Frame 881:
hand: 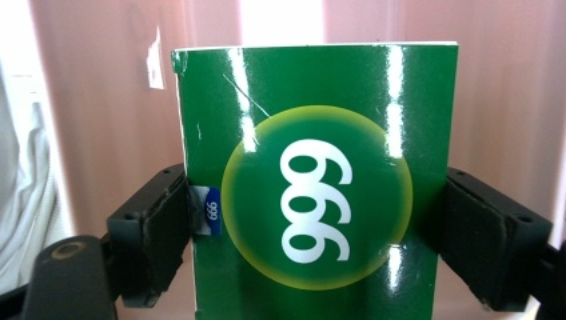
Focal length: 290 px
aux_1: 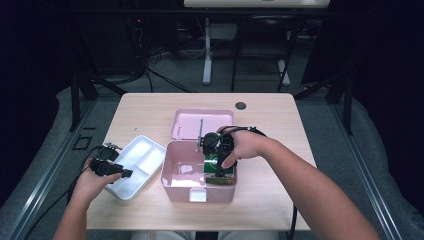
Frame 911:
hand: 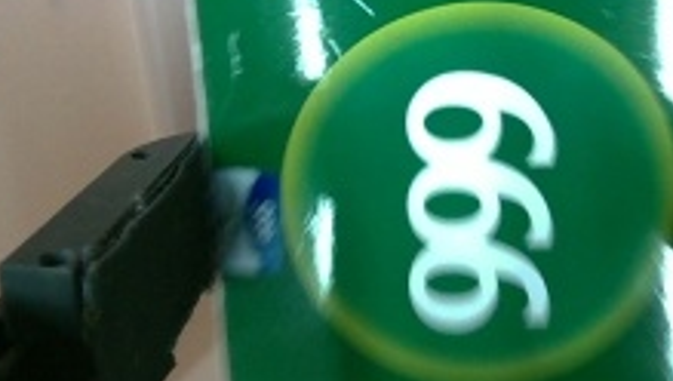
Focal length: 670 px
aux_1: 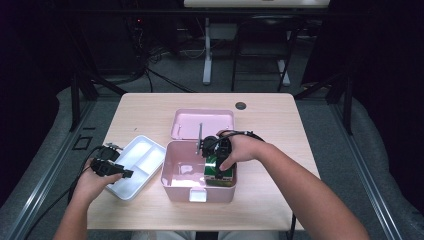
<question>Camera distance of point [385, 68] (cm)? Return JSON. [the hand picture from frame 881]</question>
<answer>{"estimate_cm": 7.4}</answer>
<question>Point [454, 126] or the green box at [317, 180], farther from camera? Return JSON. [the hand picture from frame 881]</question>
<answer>{"estimate": "point [454, 126]"}</answer>
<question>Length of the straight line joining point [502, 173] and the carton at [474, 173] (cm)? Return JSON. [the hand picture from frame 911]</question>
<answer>{"estimate_cm": 0.3}</answer>
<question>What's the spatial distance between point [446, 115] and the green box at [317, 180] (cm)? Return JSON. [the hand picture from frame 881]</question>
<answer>{"estimate_cm": 3.8}</answer>
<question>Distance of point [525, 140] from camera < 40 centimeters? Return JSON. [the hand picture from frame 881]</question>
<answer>{"estimate": true}</answer>
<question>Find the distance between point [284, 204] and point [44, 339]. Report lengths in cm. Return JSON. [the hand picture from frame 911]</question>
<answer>{"estimate_cm": 3.0}</answer>
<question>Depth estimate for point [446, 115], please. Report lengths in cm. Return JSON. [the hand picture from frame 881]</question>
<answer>{"estimate_cm": 7.6}</answer>
